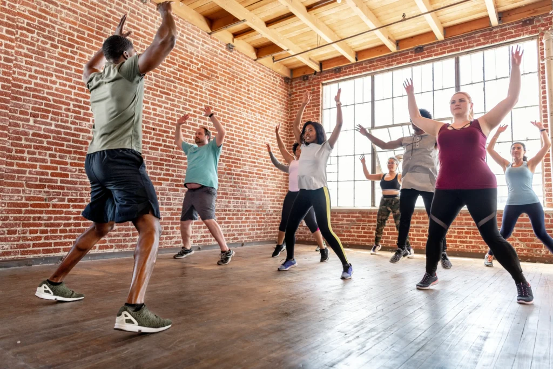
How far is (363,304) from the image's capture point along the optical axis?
7.61 feet

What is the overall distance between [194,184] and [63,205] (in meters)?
1.55

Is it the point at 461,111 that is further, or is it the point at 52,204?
the point at 52,204

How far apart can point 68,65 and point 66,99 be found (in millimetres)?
441

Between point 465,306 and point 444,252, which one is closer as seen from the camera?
point 465,306

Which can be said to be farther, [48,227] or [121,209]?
[48,227]

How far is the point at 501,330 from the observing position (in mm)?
1799

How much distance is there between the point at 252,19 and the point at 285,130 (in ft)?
8.89

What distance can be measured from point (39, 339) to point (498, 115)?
2949 millimetres

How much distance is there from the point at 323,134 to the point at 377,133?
4.10 metres

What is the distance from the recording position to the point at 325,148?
3.45 metres

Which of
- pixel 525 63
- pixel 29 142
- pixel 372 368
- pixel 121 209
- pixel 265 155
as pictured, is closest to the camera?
pixel 372 368

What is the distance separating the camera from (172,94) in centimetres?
564

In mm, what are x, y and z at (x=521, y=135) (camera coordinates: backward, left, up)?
(-5746, -3908, 774)

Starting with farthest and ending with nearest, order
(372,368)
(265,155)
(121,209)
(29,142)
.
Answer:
(265,155) → (29,142) → (121,209) → (372,368)

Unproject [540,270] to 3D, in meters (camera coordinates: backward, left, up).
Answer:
(-4.34, -3.18, -1.03)

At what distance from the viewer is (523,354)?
1.48 meters

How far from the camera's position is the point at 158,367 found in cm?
128

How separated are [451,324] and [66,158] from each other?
434cm

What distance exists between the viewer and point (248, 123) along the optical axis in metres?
7.16

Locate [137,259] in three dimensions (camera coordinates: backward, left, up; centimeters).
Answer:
(-174, 67, -36)

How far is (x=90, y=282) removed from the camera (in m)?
2.91

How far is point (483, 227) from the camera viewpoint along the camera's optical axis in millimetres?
2463
